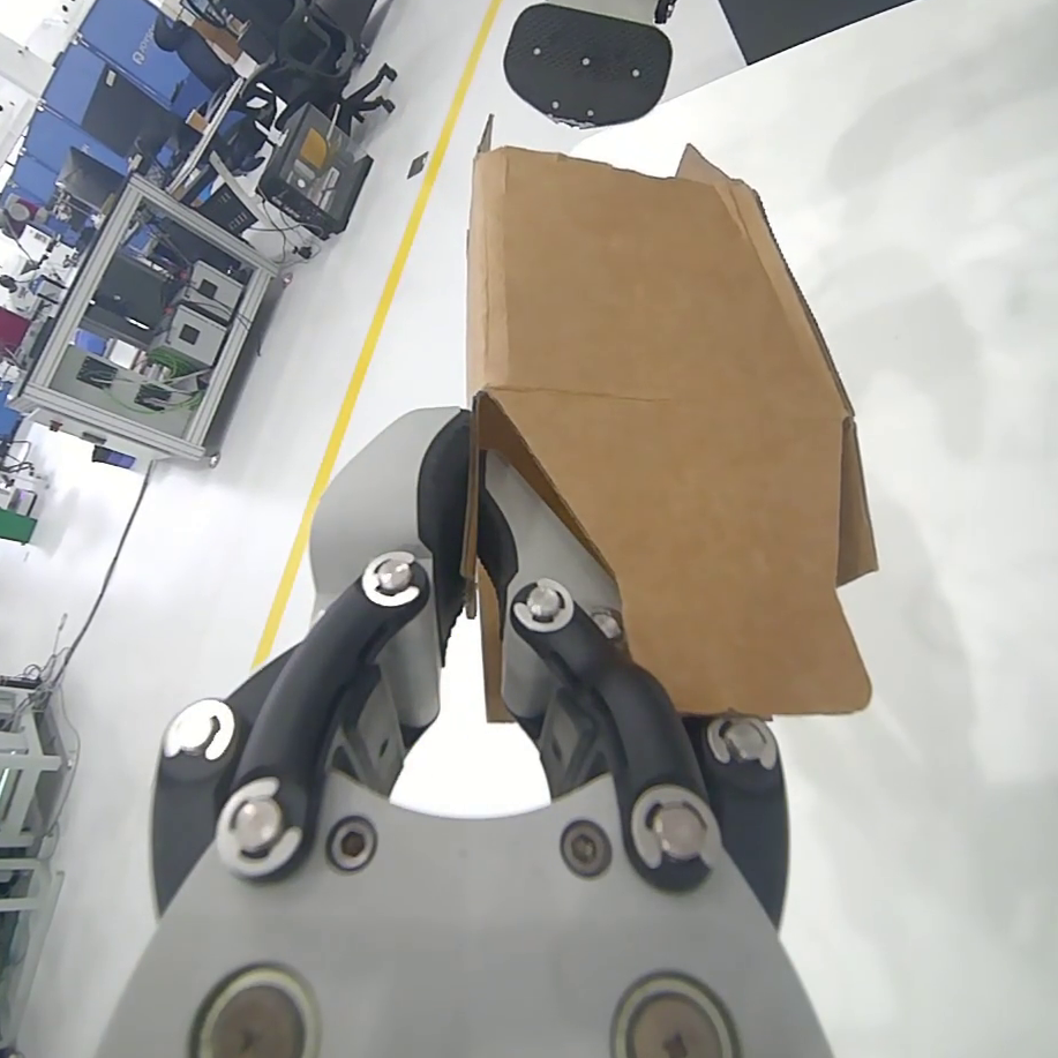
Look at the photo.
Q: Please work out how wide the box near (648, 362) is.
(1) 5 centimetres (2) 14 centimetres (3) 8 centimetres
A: 3
